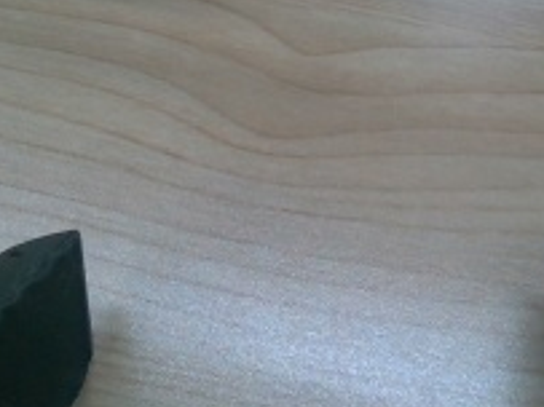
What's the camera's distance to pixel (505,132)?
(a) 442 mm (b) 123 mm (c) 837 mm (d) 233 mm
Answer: b
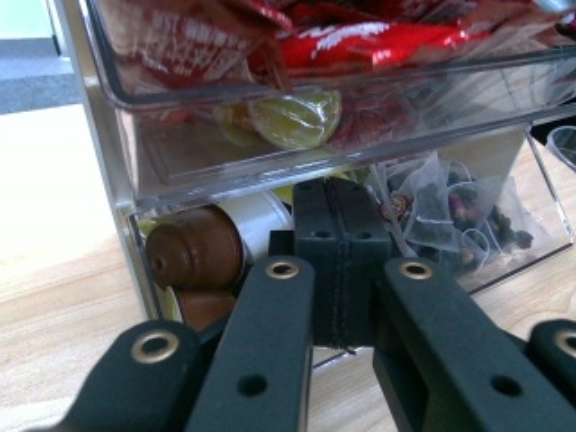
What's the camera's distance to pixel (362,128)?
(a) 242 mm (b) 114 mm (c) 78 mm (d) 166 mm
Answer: d
